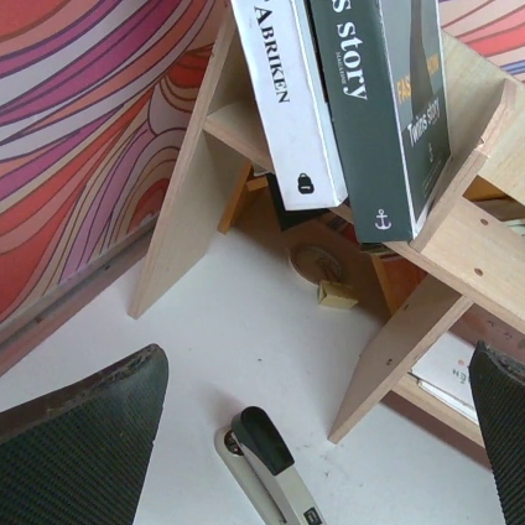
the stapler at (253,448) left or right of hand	left
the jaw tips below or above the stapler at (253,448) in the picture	above
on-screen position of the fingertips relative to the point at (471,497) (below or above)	above
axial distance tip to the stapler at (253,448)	9 cm
